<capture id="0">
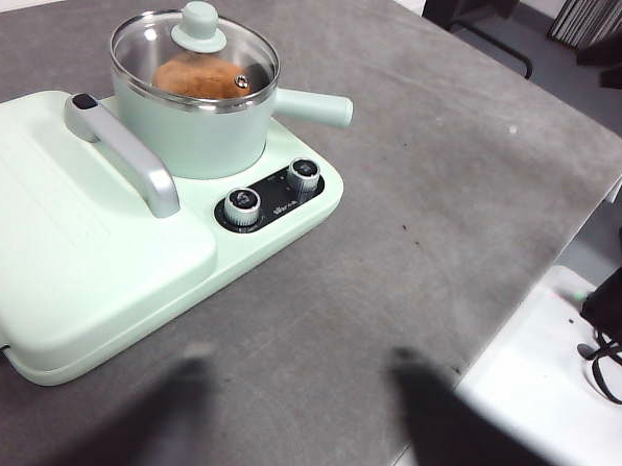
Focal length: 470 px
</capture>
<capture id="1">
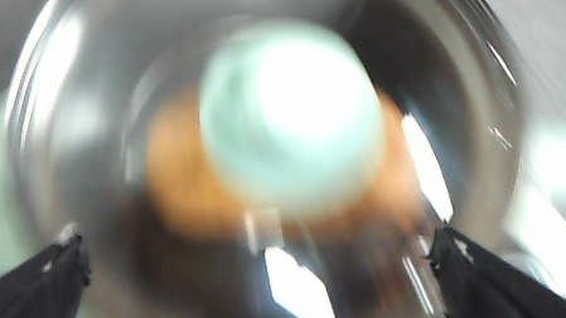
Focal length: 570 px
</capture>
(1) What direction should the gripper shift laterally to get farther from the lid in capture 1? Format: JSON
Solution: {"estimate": "left"}
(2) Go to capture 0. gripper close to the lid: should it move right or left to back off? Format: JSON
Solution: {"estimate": "right"}
